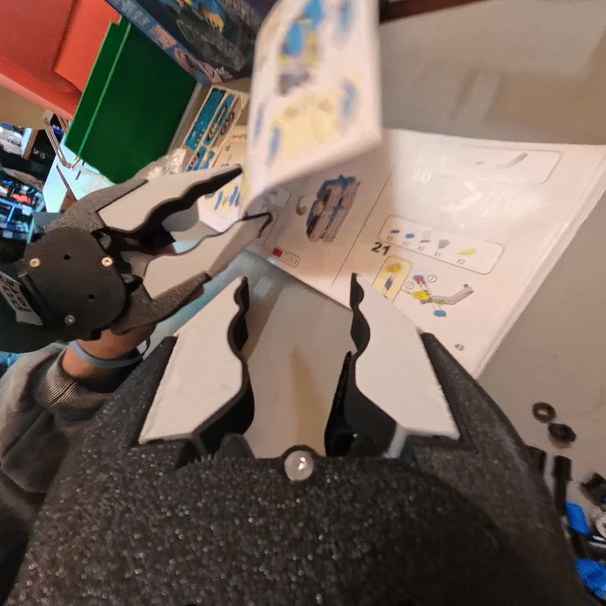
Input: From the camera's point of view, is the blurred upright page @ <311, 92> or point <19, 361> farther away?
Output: point <19, 361>
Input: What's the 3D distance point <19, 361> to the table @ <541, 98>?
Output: about 46.8 centimetres
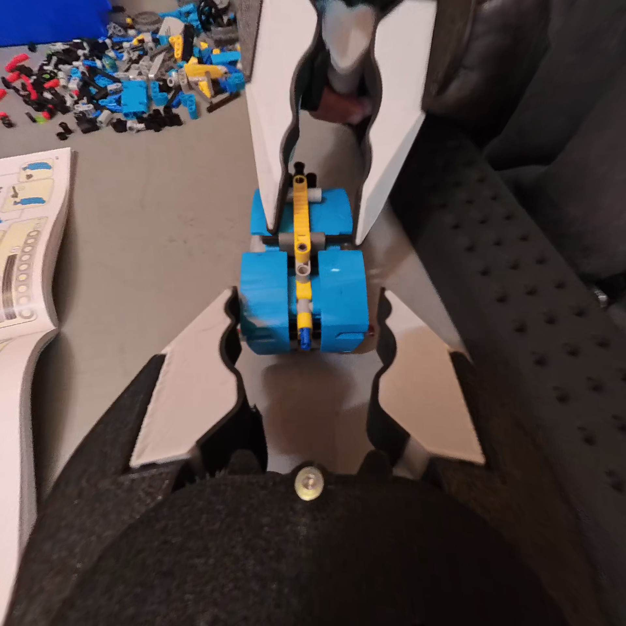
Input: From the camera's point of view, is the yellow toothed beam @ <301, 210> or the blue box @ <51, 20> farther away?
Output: the blue box
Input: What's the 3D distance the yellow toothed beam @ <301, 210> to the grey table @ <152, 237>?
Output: about 13.8 centimetres
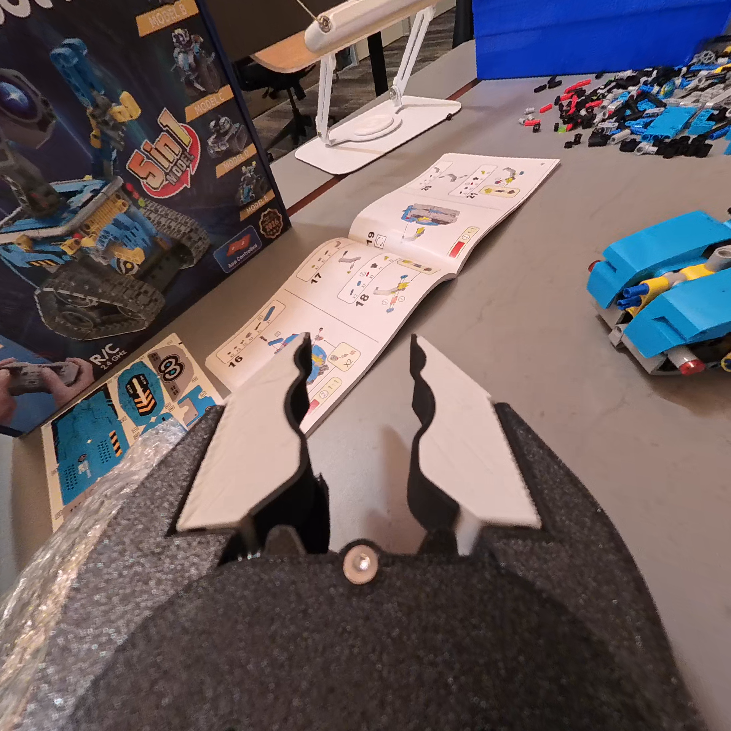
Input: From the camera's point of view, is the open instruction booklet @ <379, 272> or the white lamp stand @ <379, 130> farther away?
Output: the white lamp stand
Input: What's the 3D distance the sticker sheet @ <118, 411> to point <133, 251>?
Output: about 13.3 centimetres
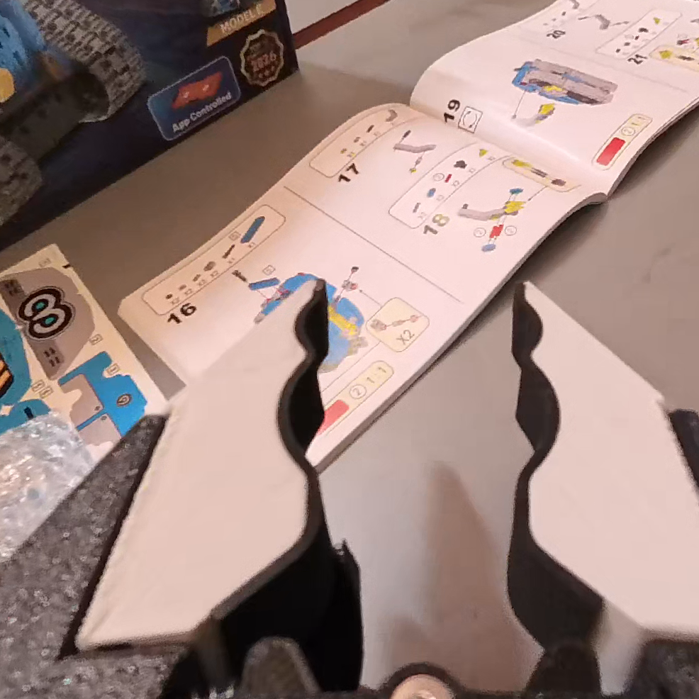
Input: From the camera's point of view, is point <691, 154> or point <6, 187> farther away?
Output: point <6, 187>
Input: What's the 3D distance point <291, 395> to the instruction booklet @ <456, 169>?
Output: about 18.4 centimetres
